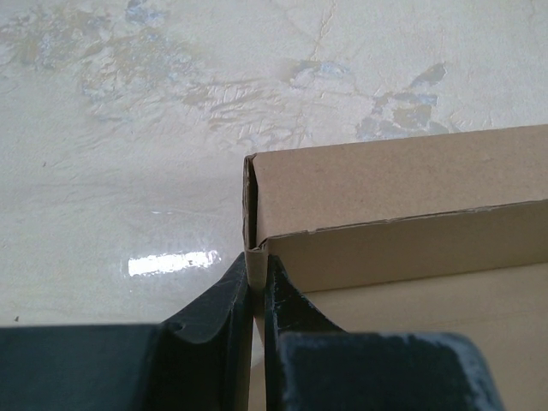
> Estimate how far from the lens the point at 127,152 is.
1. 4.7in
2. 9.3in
2
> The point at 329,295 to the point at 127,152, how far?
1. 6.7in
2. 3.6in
1
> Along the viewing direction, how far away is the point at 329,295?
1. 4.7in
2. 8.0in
2
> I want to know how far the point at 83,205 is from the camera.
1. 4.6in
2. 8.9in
2
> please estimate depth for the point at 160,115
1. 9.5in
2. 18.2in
1
